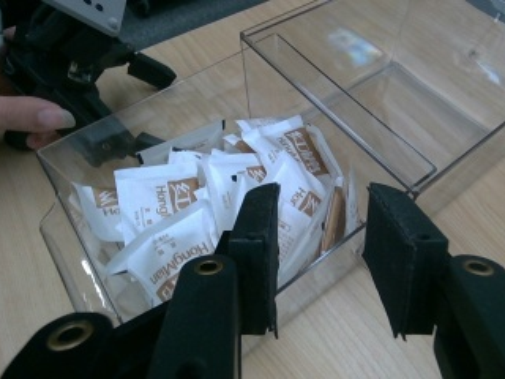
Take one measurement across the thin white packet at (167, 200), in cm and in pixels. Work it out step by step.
Actual span ≈ 4.3 cm
Edge pixels: (120, 206), (194, 197)
Apparent span = √((194 − 120)² + (206 − 197)²) = 75 px
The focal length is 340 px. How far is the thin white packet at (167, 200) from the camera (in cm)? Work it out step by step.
Distance = focal length × actual span / apparent span = 340 × 4.3 / 75 = 19.5 cm
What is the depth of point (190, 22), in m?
1.364
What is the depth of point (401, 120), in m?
0.336
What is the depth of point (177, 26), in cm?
135.2
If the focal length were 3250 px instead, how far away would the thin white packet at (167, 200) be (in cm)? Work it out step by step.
Distance = focal length × actual span / apparent span = 3250 × 4.3 / 75 = 186.3 cm
